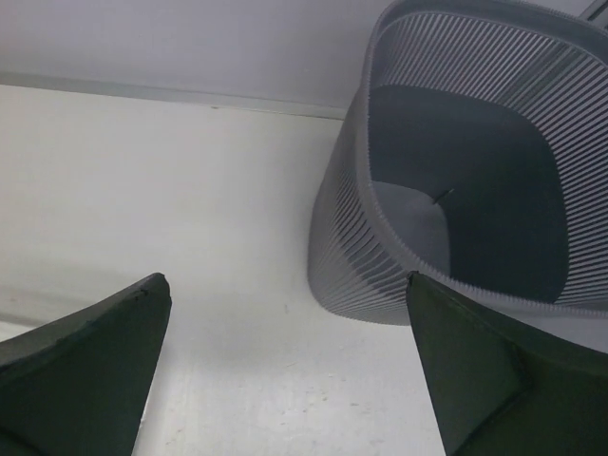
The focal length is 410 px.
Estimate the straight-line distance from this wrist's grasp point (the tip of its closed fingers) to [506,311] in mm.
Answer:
180

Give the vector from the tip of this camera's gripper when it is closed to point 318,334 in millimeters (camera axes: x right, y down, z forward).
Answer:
(24, 118, 369)

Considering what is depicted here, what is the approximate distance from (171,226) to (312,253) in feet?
0.62

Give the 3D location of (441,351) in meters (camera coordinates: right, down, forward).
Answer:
(0.039, 0.035, 0.117)

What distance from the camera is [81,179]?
1.719 ft

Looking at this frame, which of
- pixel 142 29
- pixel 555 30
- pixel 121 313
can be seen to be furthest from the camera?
pixel 142 29

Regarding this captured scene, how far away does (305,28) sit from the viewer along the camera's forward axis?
18.86 inches

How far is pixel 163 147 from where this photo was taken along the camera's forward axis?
56.6cm

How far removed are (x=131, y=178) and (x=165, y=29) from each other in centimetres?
19.3

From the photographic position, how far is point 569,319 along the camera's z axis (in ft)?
0.92

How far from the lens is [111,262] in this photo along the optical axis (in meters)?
0.50

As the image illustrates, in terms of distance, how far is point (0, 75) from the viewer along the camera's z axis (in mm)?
540

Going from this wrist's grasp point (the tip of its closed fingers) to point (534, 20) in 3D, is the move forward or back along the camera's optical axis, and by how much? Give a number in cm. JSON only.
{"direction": "forward", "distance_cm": 18.8}

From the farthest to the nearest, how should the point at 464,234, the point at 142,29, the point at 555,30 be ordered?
1. the point at 464,234
2. the point at 142,29
3. the point at 555,30

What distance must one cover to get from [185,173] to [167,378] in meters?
0.27

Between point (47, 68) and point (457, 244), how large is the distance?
0.61m

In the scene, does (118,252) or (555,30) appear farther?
(118,252)

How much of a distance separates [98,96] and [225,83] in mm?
187

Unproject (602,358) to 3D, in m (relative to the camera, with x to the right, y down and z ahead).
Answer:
(0.053, 0.023, 0.073)

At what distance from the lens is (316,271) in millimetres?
458

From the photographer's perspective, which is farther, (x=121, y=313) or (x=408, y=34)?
(x=408, y=34)

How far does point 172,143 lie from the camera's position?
1.875 ft

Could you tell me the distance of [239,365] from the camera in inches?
19.13

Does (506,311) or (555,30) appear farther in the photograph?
(555,30)

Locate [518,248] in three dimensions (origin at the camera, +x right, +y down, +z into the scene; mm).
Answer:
(235, 22, 454)

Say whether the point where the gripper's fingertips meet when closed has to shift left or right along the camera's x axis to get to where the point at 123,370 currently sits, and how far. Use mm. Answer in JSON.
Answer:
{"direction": "left", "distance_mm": 41}

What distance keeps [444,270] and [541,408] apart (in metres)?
0.52
